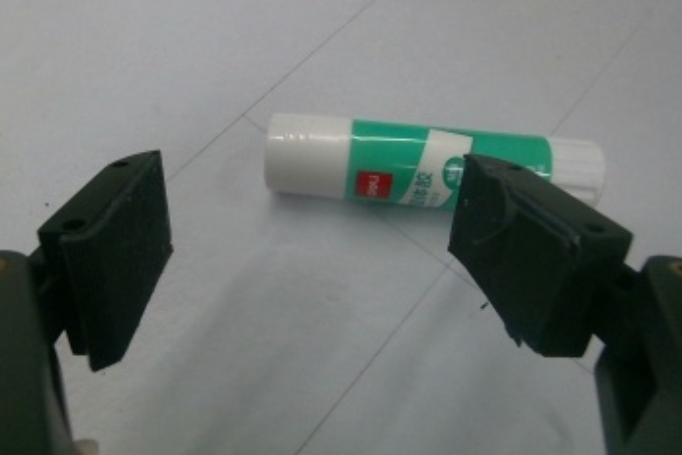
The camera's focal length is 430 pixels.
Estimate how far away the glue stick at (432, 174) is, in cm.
12.7
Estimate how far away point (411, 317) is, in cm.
13.0
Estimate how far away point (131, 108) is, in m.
0.171
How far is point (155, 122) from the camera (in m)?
0.167
